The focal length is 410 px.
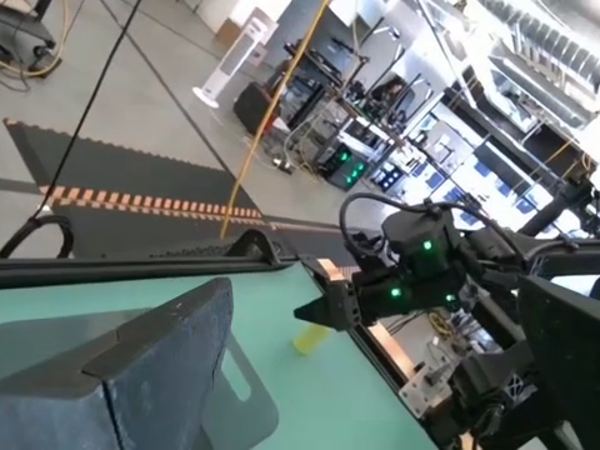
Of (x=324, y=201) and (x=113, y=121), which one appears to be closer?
(x=113, y=121)

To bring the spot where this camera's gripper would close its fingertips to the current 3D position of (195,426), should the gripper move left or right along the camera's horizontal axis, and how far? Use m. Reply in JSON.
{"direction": "left", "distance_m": 0.042}

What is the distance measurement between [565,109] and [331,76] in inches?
102.15

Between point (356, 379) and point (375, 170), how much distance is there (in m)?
4.342

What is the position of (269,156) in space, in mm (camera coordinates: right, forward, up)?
(-294, 4048, 671)

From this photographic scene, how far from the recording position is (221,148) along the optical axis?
3369mm

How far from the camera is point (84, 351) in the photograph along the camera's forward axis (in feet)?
0.224

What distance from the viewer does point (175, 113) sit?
10.832ft

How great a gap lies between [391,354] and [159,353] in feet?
2.390

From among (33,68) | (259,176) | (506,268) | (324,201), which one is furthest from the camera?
(324,201)

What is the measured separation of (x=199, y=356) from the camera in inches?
3.49

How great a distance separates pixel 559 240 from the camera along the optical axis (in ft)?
1.517

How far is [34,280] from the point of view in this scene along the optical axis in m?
0.389

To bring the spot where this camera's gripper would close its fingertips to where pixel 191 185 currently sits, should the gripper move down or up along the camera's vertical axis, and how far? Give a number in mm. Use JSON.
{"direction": "up", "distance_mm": 266}

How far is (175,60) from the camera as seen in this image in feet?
13.805

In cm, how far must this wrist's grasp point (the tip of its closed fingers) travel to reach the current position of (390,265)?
38.4

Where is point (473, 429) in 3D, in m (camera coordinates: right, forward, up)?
(0.269, 0.602, -0.318)

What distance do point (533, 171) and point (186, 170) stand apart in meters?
3.618

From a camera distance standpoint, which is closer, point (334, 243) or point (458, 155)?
point (334, 243)

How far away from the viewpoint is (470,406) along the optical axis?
1.924 ft

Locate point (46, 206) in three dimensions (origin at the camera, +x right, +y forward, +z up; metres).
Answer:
(-1.015, 1.711, 0.072)

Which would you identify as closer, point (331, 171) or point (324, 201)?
point (324, 201)

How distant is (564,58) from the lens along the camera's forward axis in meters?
3.601

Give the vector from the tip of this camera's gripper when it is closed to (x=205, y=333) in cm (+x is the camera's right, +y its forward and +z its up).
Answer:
(-4.0, -1.7, -0.4)

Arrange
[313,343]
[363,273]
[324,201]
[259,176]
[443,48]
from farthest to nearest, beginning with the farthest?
[443,48]
[324,201]
[259,176]
[313,343]
[363,273]

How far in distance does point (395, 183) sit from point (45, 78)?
3.522 meters

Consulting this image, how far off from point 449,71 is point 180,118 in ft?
10.661
